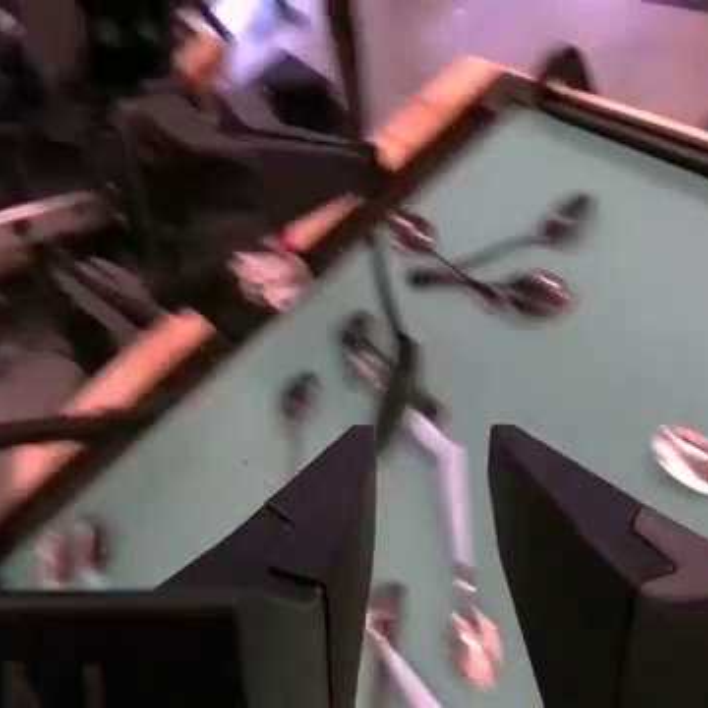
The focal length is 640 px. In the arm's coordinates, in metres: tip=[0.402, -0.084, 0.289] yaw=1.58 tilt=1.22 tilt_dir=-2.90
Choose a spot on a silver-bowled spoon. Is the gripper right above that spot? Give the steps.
Silver-bowled spoon: pixel (693, 461)
Where the gripper would land: below the image
Gap right in the image ≈ 0.027 m
Gap up in the image ≈ 0.155 m
Image right, in the arm's axes = (cos(yaw), sin(yaw)) = (cos(1.58), sin(1.58)) = (-0.009, 1.000)
Image up, in the arm's axes = (-sin(yaw), cos(yaw)) = (-1.000, -0.009)
Move = gap right × image right + gap up × image up = 0.027 × (-0.009, 1.000) + 0.155 × (-1.000, -0.009) = (-0.155, 0.026) m
Goal = tip + move = (0.402, -0.084) + (-0.155, 0.026) = (0.247, -0.058) m
Distance to move = √((-0.155)² + 0.026²) = 0.157 m
Lined up (within 0.02 m)? 0.157 ≥ 0.02, so no
